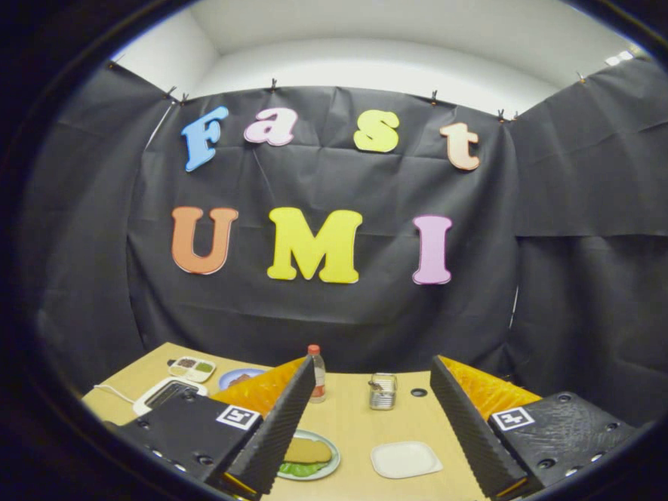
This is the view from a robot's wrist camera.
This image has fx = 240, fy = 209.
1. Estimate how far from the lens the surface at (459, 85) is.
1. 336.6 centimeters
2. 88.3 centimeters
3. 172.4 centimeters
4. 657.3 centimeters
2
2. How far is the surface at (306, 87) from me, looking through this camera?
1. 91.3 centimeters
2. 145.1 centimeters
1
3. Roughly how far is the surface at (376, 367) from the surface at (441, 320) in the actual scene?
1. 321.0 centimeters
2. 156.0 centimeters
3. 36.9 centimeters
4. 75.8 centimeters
3
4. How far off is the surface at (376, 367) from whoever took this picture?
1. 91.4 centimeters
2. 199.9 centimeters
1
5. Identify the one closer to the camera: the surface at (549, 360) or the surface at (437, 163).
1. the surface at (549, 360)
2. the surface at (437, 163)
1
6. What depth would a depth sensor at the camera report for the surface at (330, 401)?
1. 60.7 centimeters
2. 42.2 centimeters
1
